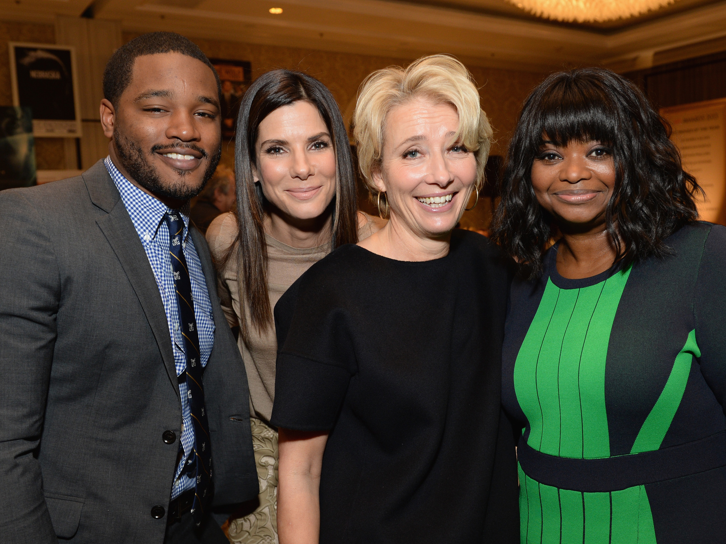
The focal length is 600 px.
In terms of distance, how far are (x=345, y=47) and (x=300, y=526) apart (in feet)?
25.5

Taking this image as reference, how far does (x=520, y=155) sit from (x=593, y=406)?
63cm

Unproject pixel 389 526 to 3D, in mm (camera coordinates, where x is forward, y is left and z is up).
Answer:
(1310, -59, -557)

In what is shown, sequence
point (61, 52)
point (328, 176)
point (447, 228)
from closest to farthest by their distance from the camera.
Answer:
point (447, 228) < point (328, 176) < point (61, 52)

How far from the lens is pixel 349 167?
193 cm

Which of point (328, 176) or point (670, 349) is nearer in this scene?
point (670, 349)

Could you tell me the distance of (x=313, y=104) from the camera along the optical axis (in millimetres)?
1843

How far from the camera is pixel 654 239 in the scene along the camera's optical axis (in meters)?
1.36

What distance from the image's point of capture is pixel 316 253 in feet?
6.43

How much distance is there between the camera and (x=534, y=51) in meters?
8.96

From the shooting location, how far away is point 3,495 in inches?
47.2

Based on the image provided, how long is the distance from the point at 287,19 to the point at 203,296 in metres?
6.22

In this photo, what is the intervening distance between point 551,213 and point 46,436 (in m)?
1.32

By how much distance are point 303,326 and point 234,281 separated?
69 centimetres

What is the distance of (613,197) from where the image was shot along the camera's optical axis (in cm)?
141

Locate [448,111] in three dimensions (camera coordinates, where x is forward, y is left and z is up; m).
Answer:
(1.44, -0.21, 0.39)

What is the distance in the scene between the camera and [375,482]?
135 centimetres

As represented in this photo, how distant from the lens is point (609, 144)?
1.39 meters

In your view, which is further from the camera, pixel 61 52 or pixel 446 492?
pixel 61 52

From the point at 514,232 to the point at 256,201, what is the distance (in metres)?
0.83

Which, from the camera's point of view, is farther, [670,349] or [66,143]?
[66,143]

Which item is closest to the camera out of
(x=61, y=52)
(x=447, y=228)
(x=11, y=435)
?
(x=11, y=435)

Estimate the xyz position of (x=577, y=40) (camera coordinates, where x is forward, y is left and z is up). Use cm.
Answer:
(852, -307, 332)
